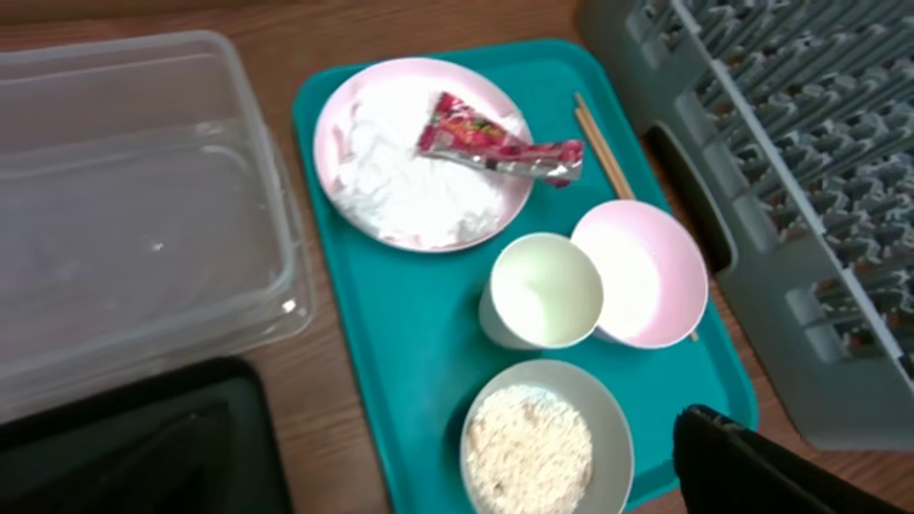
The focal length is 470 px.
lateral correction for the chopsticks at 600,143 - right 13.5cm
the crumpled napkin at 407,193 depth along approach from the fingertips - 29.3cm
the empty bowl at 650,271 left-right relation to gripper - right
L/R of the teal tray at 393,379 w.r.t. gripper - left
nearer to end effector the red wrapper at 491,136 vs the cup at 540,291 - the cup
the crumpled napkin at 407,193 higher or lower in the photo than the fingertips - higher
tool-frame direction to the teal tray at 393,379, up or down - down
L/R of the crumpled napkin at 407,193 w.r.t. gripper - left
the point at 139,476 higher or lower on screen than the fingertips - lower
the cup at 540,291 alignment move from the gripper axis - right 6.4cm, down 10.9cm
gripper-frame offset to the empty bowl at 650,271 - right 16.6cm, down 11.5cm, forward 28.5cm
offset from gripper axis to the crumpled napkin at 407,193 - left 4.1cm, down 4.7cm
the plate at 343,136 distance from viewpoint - 39.0cm
